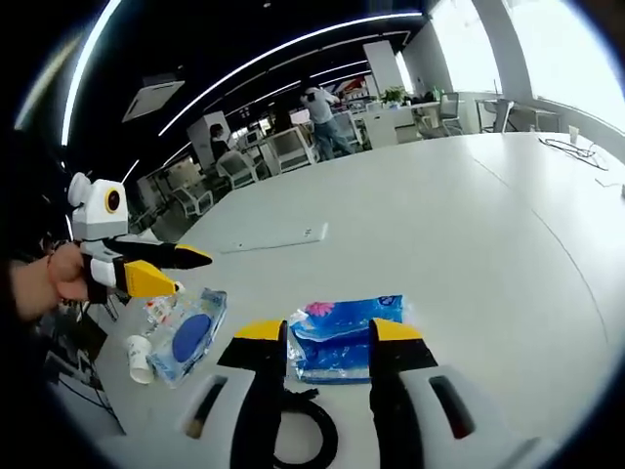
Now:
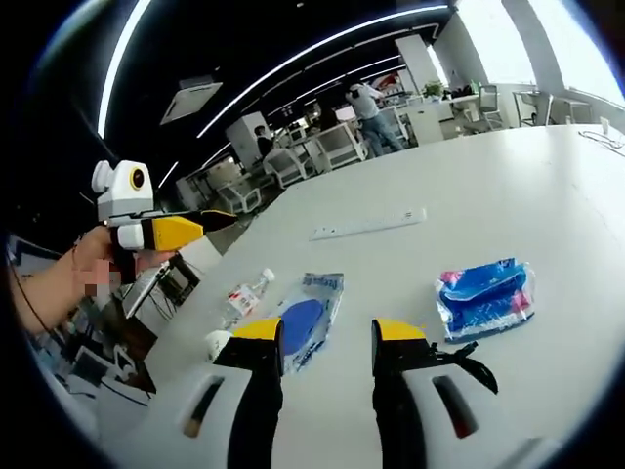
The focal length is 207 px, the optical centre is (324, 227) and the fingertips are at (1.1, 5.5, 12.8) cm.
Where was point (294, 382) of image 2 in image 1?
[180, 387]
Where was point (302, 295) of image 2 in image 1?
[198, 309]
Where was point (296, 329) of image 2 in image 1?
[187, 341]
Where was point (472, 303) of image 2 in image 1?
[329, 344]
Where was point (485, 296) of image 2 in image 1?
[346, 339]
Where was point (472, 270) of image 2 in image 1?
[345, 304]
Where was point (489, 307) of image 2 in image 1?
[347, 352]
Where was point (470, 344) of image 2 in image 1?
[311, 390]
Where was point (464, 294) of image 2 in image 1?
[323, 333]
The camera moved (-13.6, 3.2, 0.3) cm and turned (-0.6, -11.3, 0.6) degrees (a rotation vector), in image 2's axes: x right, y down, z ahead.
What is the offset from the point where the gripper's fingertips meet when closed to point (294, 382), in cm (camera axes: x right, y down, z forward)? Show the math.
Same point in image 1: (180, 387)
Lens distortion: too large to triangulate
Estimated depth ≈ 22.9 cm
Right of the camera ≈ -4.2 cm
Down from the camera ≈ 21.8 cm
Offset = (right, down, depth) - fingertips = (-4.2, 21.8, 22.9) - (1.1, 5.5, 12.8) = (-5.3, 16.3, 10.1) cm
If I closed now, would that point be between the fingertips? no
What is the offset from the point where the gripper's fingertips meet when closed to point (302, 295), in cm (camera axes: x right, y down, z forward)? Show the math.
Same point in image 1: (198, 309)
Lens distortion: too large to triangulate
Estimated depth ≈ 37.5 cm
Right of the camera ≈ -4.2 cm
Down from the camera ≈ 12.9 cm
Offset = (right, down, depth) - fingertips = (-4.2, 12.9, 37.5) - (1.1, 5.5, 12.8) = (-5.3, 7.4, 24.7) cm
If I closed now, would that point be between the fingertips? no
